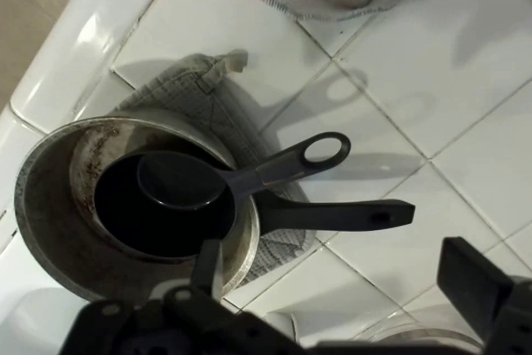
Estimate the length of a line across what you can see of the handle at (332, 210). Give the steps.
Physical size: about 10.9 cm
Endpoints: (258, 213), (414, 208)
Apparent size = sqrt((414 - 258)^2 + (213 - 208)^2) = 156 px
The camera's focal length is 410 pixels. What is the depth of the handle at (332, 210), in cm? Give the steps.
Distance = focal length * physical size / apparent size = 410 * 10.9 / 156 = 28.6 cm
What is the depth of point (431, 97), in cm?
29.9
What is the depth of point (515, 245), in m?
0.36
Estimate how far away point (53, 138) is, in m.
0.25
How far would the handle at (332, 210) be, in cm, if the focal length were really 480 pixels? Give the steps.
Distance = focal length * physical size / apparent size = 480 * 10.9 / 156 = 33.5 cm
